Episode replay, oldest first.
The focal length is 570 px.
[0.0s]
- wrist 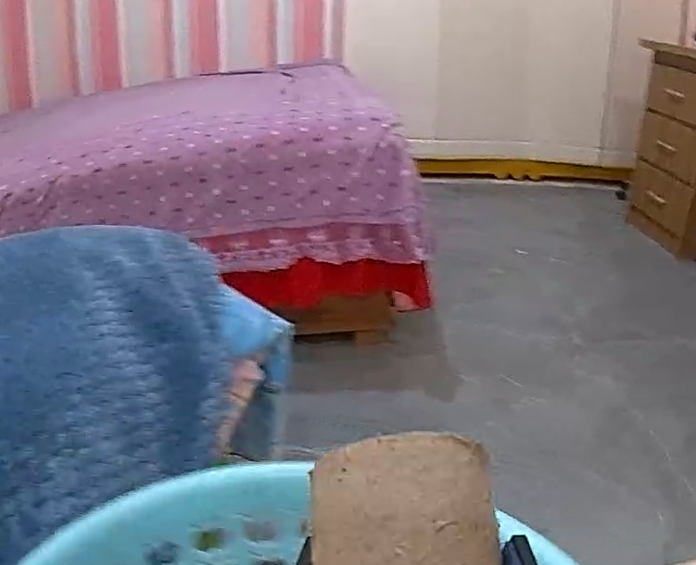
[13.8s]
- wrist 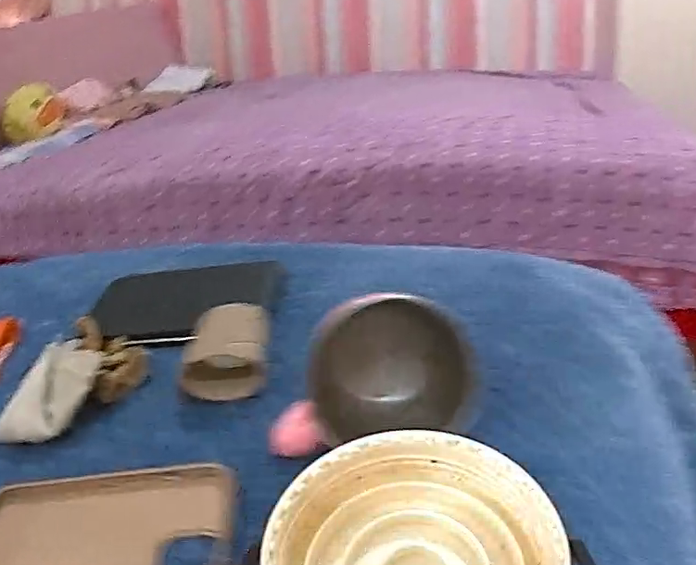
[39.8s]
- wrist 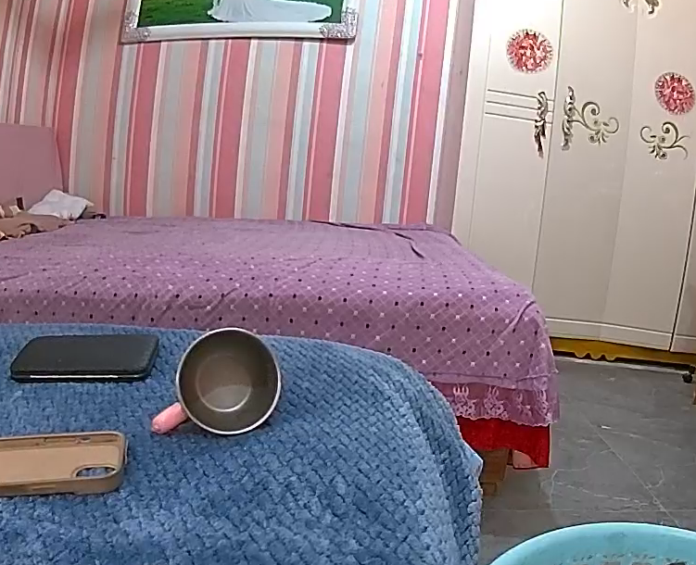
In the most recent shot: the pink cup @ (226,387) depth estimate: 45 centimeters.
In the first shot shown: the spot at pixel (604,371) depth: 112 centimeters.
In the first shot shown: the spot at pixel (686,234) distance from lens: 167 centimeters.
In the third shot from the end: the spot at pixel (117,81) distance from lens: 269 centimeters.
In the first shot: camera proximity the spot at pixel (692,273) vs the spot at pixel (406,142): The spot at pixel (406,142).
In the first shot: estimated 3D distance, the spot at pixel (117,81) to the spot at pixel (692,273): 273 centimeters.
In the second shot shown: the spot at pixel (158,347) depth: 38 centimeters.
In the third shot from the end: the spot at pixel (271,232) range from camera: 104 centimeters.
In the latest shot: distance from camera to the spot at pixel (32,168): 274 centimeters.
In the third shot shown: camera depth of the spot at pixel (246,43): 295 centimeters.
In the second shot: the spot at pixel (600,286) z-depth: 39 centimeters.
